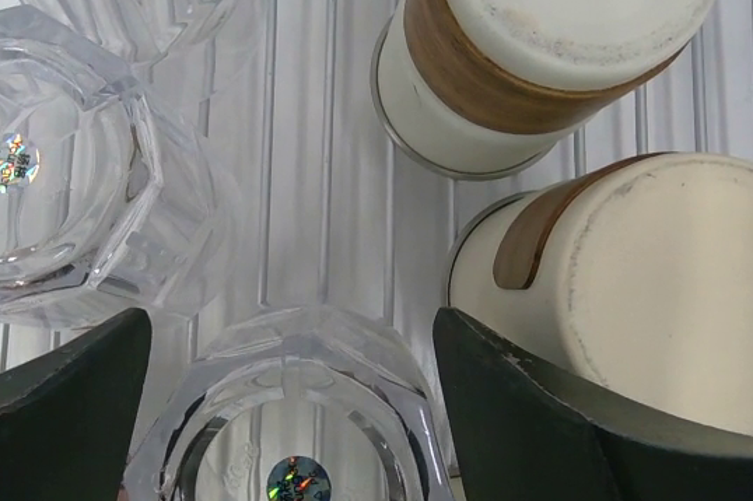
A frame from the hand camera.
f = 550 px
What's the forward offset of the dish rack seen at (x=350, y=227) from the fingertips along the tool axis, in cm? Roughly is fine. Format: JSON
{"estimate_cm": 8}
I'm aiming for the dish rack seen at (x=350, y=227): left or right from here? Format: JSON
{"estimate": "right"}
